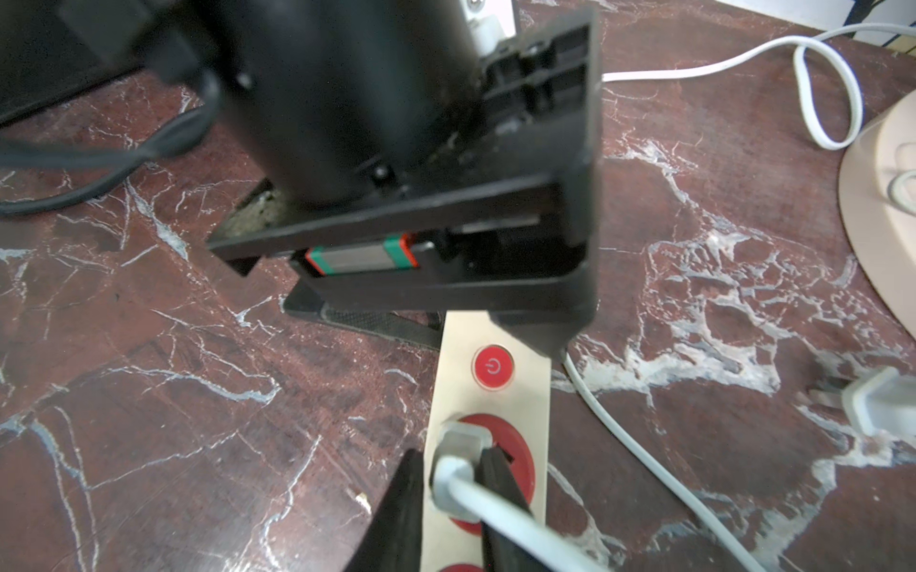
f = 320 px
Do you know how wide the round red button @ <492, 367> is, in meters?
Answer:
0.016m.
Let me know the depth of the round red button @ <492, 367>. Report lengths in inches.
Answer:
4.8in.
